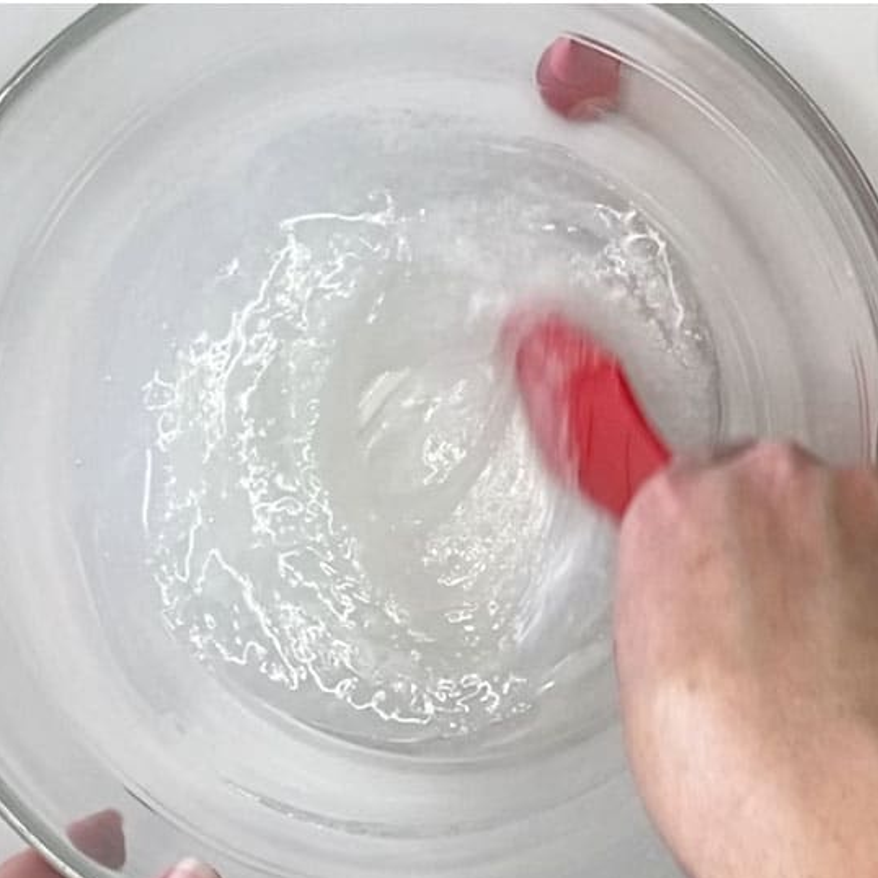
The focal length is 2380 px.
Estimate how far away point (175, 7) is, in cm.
57.0
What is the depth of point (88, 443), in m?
0.59
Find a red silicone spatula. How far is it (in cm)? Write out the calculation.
Pixel: (581, 410)
Endpoints: (524, 312), (632, 496)
Span in the image = sqrt((632 - 524)^2 + (496 - 312)^2) = 213 px
True span ≈ 5.1 cm
Depth = focal length * true span / span in the image = 2380 * 5.1 / 213 = 57.0 cm
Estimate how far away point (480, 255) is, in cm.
59.2
